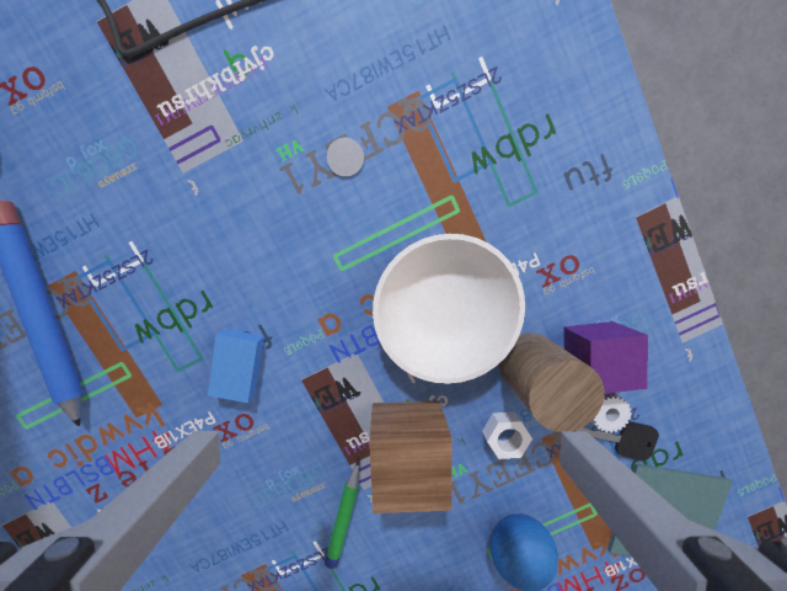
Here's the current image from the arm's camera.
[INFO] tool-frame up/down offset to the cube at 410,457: 0.06 meters down
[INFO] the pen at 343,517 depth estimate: 0.25 meters
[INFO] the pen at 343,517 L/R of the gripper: left
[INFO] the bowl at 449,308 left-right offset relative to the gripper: 0.04 meters right
